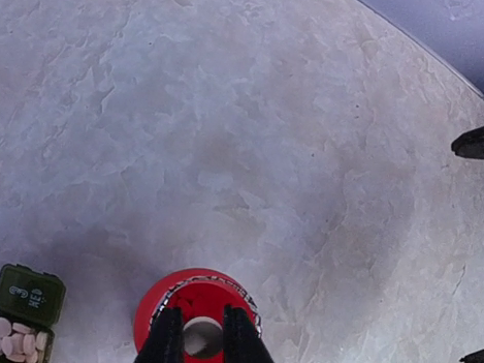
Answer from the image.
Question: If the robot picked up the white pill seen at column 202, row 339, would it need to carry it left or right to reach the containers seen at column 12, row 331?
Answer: left

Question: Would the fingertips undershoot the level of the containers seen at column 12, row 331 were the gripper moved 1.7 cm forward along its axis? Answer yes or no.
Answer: Yes

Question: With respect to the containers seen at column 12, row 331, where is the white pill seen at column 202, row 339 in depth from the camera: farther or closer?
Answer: closer

